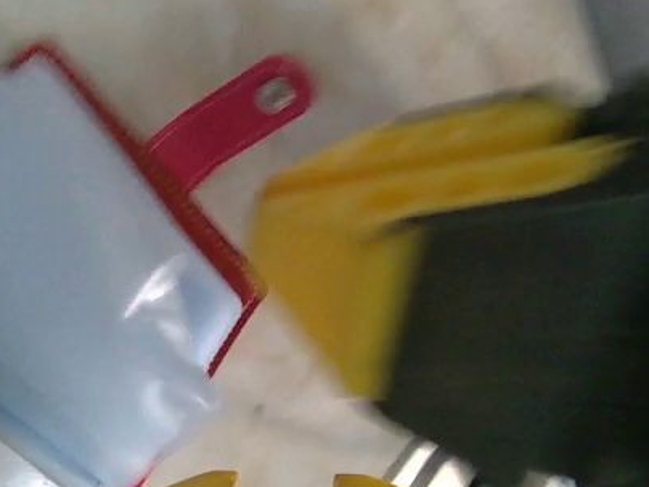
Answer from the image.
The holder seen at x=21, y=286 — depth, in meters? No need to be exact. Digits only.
0.15
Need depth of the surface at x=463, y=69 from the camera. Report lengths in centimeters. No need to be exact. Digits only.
35
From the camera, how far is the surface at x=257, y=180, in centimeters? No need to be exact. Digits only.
23
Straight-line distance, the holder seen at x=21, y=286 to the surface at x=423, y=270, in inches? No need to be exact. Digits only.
4
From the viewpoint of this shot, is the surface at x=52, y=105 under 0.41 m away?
yes
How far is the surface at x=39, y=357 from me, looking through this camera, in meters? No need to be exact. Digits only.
0.15
